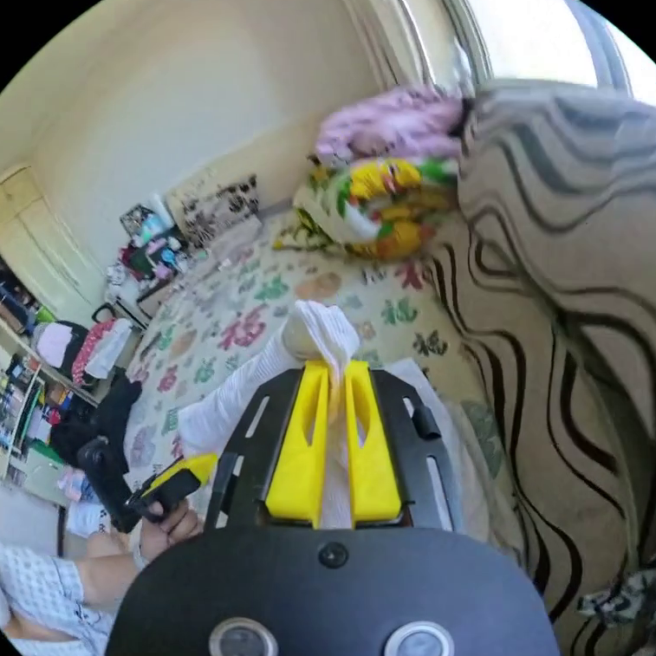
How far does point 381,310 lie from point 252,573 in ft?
2.238

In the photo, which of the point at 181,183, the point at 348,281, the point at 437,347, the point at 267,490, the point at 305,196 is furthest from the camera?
the point at 181,183

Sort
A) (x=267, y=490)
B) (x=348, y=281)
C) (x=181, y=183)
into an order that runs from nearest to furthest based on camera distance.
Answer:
(x=267, y=490) < (x=348, y=281) < (x=181, y=183)

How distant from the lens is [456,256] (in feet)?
1.750

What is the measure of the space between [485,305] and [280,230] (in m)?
1.269

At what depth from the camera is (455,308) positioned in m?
0.527

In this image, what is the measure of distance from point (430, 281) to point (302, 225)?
2.289ft

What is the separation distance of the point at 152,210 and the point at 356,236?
78.89 inches

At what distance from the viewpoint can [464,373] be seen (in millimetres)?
460

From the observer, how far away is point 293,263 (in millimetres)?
1060

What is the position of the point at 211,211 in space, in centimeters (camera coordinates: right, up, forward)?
(-81.7, 84.3, 153.6)

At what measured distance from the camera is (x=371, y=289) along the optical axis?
2.513 ft

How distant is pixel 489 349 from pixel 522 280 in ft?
0.450

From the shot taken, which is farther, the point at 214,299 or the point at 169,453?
the point at 214,299

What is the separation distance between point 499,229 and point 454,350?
280mm

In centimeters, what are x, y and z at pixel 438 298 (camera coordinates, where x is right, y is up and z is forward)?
(30.6, 8.9, 63.8)

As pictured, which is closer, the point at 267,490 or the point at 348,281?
the point at 267,490

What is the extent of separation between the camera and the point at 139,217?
1647 mm

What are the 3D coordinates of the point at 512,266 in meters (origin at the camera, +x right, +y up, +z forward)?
(0.317, 0.119, 0.349)

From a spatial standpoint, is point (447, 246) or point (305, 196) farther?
point (305, 196)

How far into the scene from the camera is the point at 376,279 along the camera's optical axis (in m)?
0.793

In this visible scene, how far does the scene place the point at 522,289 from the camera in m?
0.322

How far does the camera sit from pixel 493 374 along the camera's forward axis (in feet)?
1.199
